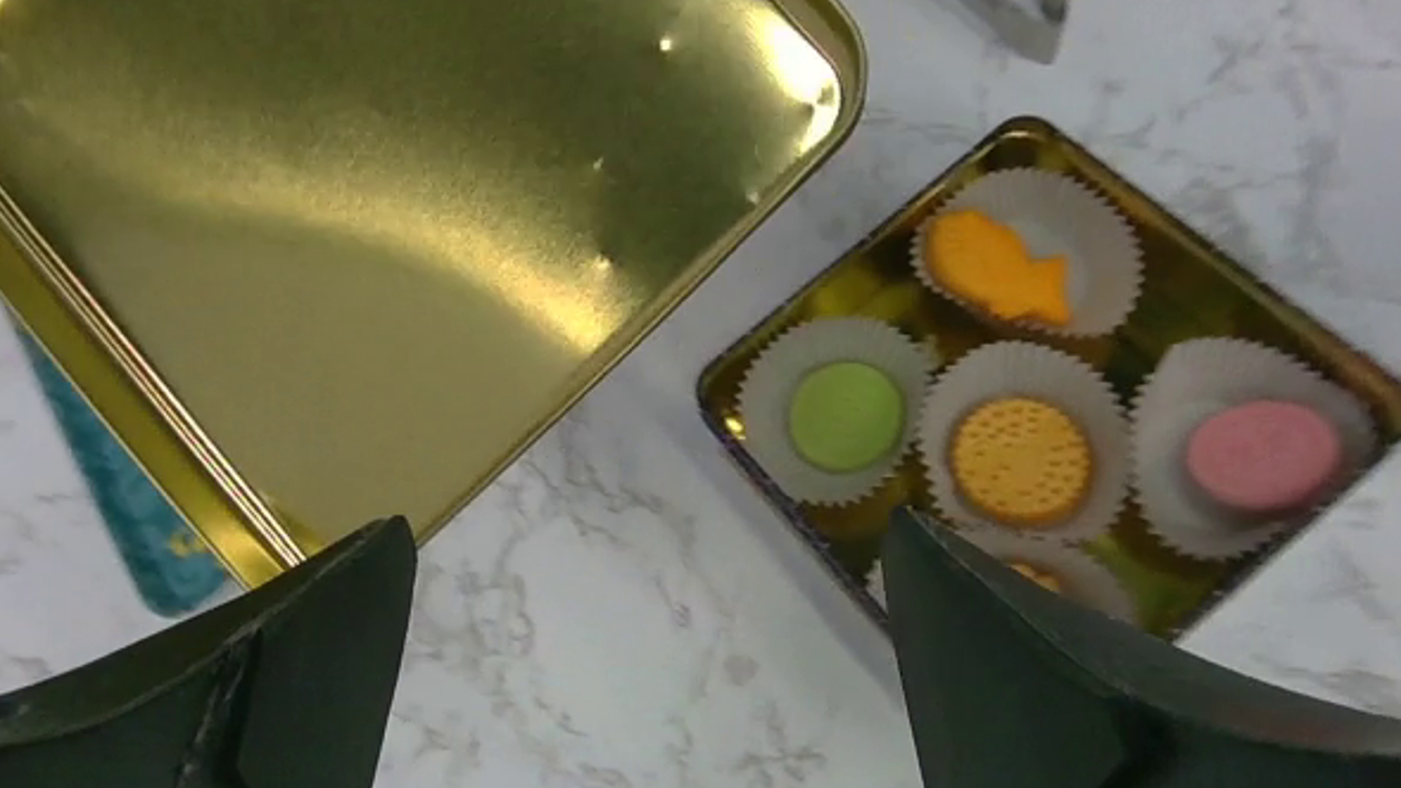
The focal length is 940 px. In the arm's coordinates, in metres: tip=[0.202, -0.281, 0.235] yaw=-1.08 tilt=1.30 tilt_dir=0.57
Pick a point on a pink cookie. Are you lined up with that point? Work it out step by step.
Pink cookie: pixel (1266, 456)
Spot straight below the gripper: (809, 707)
Gap right in the picture: about 0.161 m
Gap up in the picture: about 0.070 m
Picture right, in the arm's axes = (cos(yaw), sin(yaw)) = (cos(-1.08), sin(-1.08)) = (0.471, -0.882)
Picture up, in the arm's axes = (-sin(yaw), cos(yaw)) = (0.882, 0.471)
Move = gap right * picture right + gap up * picture up = 0.161 * (0.471, -0.882) + 0.070 * (0.882, 0.471) = (0.138, -0.109) m
Goal = tip + move = (0.202, -0.281) + (0.138, -0.109) = (0.340, -0.390) m
Length of the move = sqrt(0.138^2 + (-0.109)^2) = 0.176 m
Lined up (within 0.02 m)? 0.176 >= 0.02, so no
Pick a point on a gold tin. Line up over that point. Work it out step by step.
Gold tin: pixel (333, 231)
Spot straight below the gripper: (809, 707)
Gap right in the picture: about -0.077 m
Gap up in the picture: about 0.082 m
Picture right, in the arm's axes = (cos(yaw), sin(yaw)) = (cos(-1.08), sin(-1.08)) = (0.471, -0.882)
Picture up, in the arm's axes = (-sin(yaw), cos(yaw)) = (0.882, 0.471)
Move = gap right * picture right + gap up * picture up = -0.077 * (0.471, -0.882) + 0.082 * (0.882, 0.471) = (0.036, 0.107) m
Goal = tip + move = (0.202, -0.281) + (0.036, 0.107) = (0.238, -0.174) m
Length of the move = sqrt(0.036^2 + 0.107^2) = 0.113 m
Already lined up (within 0.02 m)? 0.113 >= 0.02, so no
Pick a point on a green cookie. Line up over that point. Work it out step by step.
Green cookie: pixel (848, 407)
Spot straight below the gripper: (809, 707)
Gap right in the picture: about 0.025 m
Gap up in the picture: about 0.110 m
Picture right, in the arm's axes = (cos(yaw), sin(yaw)) = (cos(-1.08), sin(-1.08)) = (0.471, -0.882)
Picture up, in the arm's axes = (-sin(yaw), cos(yaw)) = (0.882, 0.471)
Move = gap right * picture right + gap up * picture up = 0.025 * (0.471, -0.882) + 0.110 * (0.882, 0.471) = (0.109, 0.030) m
Goal = tip + move = (0.202, -0.281) + (0.109, 0.030) = (0.311, -0.251) m
Length of the move = sqrt(0.109^2 + 0.030^2) = 0.113 m
Already lined up (within 0.02 m)? 0.113 >= 0.02, so no
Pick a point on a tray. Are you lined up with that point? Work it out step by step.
Tray: pixel (1197, 290)
Spot straight below the gripper: (809, 707)
Gap right in the picture: about 0.151 m
Gap up in the picture: about 0.132 m
Picture right, in the arm's axes = (cos(yaw), sin(yaw)) = (cos(-1.08), sin(-1.08)) = (0.471, -0.882)
Picture up, in the arm's axes = (-sin(yaw), cos(yaw)) = (0.882, 0.471)
Move = gap right * picture right + gap up * picture up = 0.151 * (0.471, -0.882) + 0.132 * (0.882, 0.471) = (0.188, -0.071) m
Goal = tip + move = (0.202, -0.281) + (0.188, -0.071) = (0.390, -0.352) m
Length of the move = sqrt(0.188^2 + (-0.071)^2) = 0.201 m
Lined up (within 0.02 m)? 0.201 >= 0.02, so no
